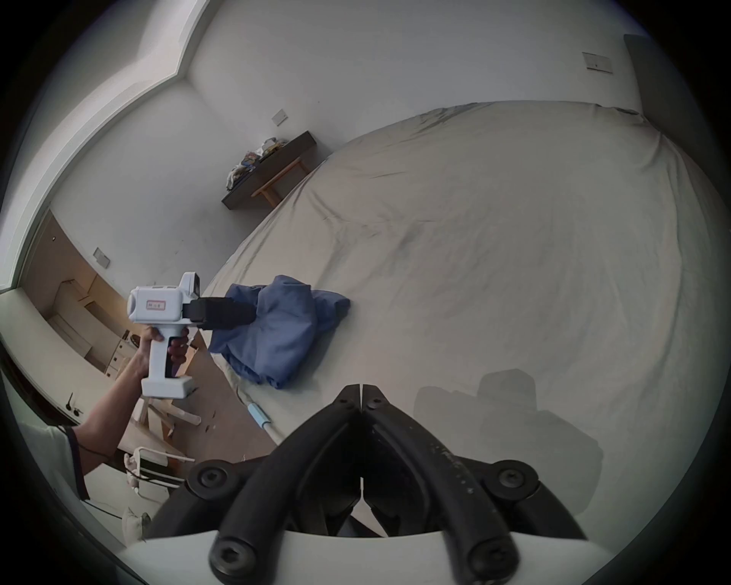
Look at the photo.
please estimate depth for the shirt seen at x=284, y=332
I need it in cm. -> 26.7 centimeters.
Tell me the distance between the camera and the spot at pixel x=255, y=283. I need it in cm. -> 53.2 centimeters.
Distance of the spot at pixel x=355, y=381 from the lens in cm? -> 23.2 centimeters.
